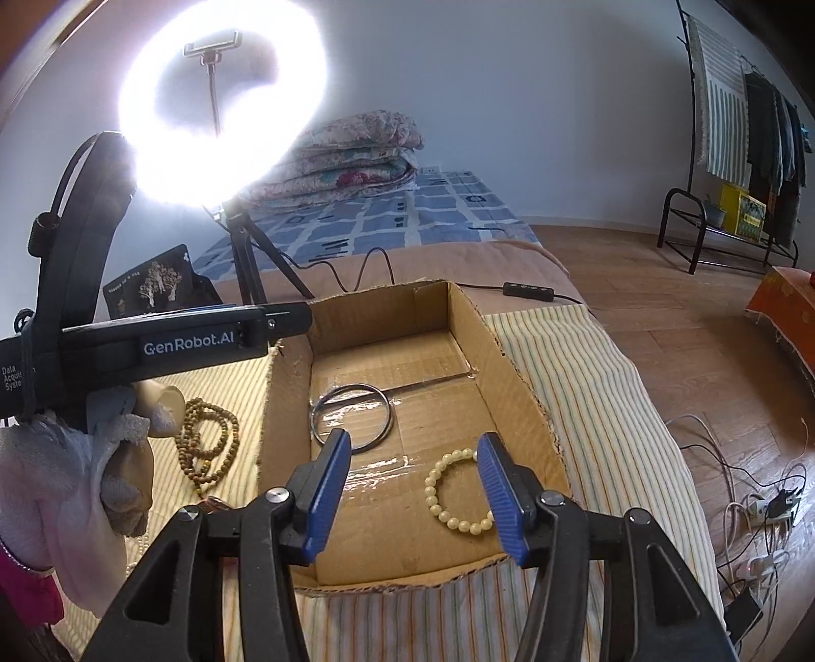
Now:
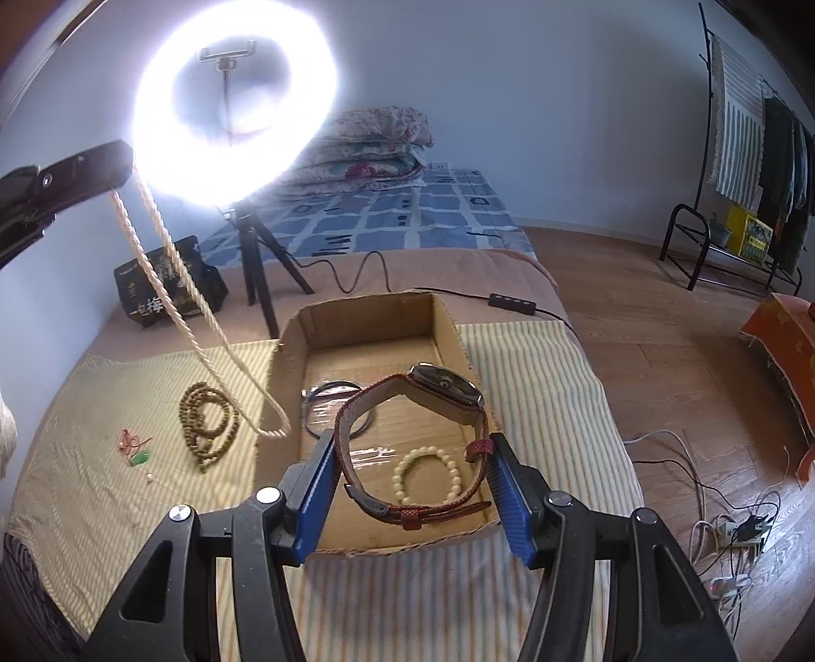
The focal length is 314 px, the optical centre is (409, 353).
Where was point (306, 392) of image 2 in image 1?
[313, 401]
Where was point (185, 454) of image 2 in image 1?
[181, 479]
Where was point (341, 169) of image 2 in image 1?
[331, 177]
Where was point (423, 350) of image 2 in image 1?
[441, 344]
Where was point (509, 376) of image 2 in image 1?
[539, 365]
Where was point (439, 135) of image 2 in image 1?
[427, 138]
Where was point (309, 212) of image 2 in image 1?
[303, 221]
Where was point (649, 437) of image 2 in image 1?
[672, 423]
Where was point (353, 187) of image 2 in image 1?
[346, 195]
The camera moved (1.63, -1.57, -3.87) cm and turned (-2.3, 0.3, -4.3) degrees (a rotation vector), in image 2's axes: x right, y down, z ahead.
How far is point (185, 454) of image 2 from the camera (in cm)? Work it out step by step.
In image 1: (181, 479)
Lens distortion: too large to triangulate
Depth ≈ 27.0 cm
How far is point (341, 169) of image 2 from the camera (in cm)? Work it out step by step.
In image 1: (331, 177)
Lens distortion: too large to triangulate
Depth ≈ 98.7 cm
